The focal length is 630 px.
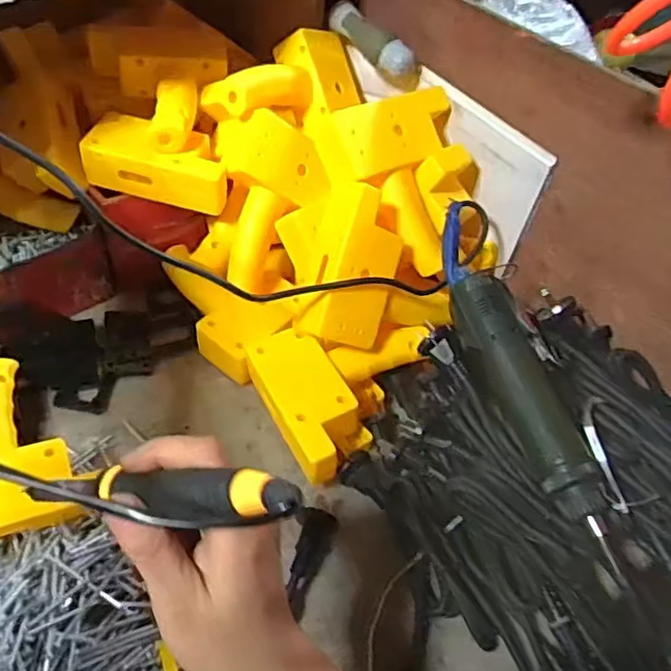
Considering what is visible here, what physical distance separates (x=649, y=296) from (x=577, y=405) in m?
0.113

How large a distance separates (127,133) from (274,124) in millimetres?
127

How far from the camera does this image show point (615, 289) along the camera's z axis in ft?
1.786

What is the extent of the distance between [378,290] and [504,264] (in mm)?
158

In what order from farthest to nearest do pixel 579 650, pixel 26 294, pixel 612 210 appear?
pixel 26 294 → pixel 612 210 → pixel 579 650

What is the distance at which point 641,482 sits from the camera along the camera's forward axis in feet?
1.608

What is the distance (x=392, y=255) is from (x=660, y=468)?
0.881 ft

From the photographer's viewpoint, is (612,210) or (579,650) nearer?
(579,650)

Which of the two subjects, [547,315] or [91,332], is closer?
[547,315]

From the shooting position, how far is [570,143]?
0.502 meters

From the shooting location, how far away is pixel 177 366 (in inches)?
23.09

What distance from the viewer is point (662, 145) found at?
434 millimetres

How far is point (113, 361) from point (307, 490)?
0.219 m

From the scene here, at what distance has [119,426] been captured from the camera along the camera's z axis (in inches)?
21.43

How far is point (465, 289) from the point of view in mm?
513

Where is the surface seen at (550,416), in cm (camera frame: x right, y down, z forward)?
(16.1, 6.1, 47.0)

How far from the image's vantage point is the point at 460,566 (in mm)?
463

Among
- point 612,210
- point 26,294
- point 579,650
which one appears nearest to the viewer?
point 579,650

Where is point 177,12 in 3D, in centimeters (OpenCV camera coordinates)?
(-16.7, -34.2, 66.5)

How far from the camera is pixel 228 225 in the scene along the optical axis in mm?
588

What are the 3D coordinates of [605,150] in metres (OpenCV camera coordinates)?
(0.208, -0.142, 0.482)

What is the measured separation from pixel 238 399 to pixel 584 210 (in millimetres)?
343

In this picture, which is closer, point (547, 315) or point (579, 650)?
point (579, 650)
